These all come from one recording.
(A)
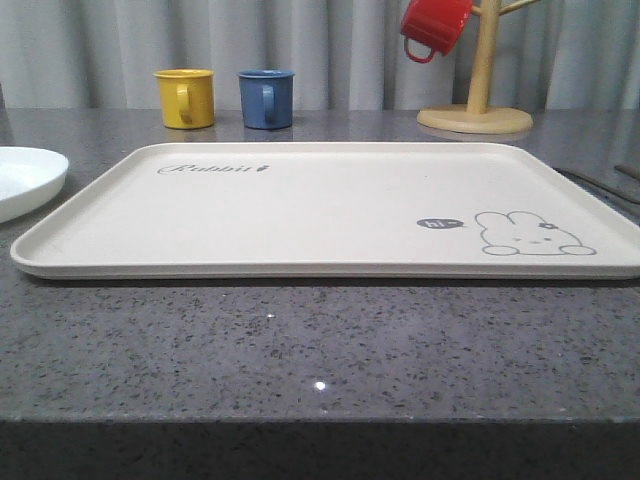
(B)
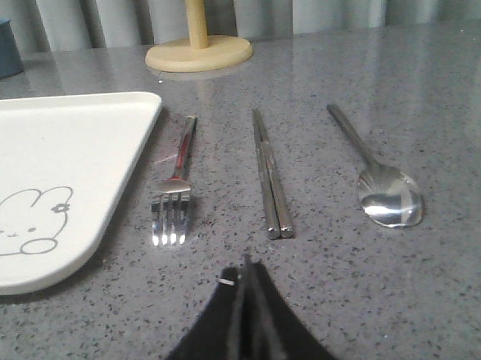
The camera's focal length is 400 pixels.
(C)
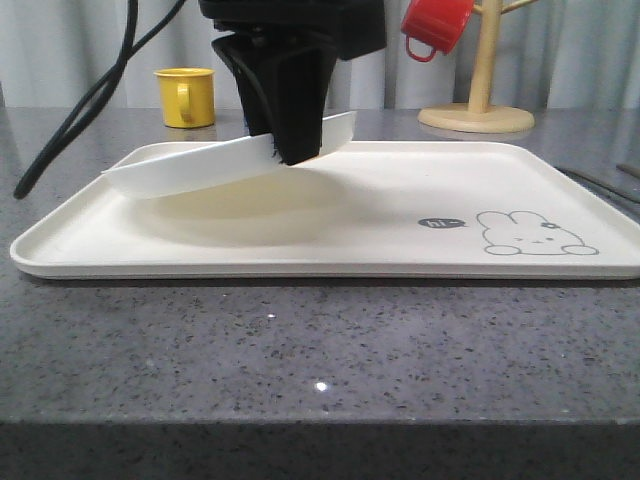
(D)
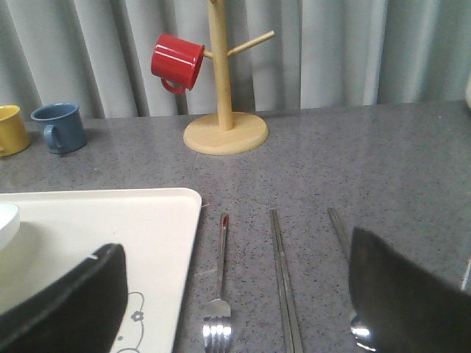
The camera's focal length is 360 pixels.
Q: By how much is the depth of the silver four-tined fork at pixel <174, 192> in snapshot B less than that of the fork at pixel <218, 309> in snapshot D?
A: 8.4 centimeters.
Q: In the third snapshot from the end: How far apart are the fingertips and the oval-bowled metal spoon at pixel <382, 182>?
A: 17.1 centimeters.
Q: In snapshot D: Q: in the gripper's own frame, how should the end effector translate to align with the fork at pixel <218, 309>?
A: 1.7 centimeters left and 16.7 centimeters down.
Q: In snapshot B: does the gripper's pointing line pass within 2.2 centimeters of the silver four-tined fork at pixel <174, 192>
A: No.
